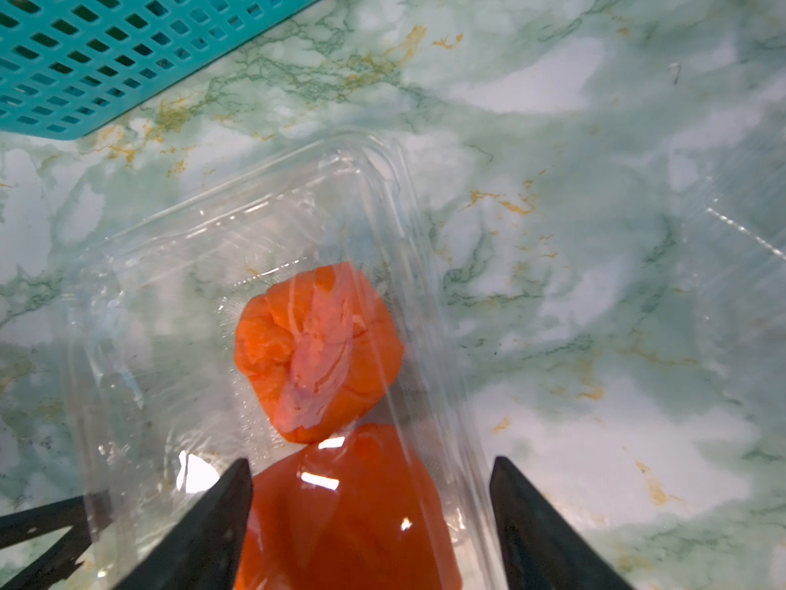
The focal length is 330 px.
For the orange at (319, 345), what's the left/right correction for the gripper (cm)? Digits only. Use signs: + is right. -1.5
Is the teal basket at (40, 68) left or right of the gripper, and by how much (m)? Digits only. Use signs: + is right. -0.144
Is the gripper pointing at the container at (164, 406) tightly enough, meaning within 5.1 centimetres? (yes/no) No.
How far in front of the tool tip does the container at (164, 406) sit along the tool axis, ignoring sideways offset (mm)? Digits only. 73
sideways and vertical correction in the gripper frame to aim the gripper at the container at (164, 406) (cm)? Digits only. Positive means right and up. [-11.0, -4.9]
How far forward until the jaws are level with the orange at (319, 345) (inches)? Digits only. 1.3
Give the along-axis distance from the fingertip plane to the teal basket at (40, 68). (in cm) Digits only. 10.8
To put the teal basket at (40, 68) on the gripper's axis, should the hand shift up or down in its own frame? up
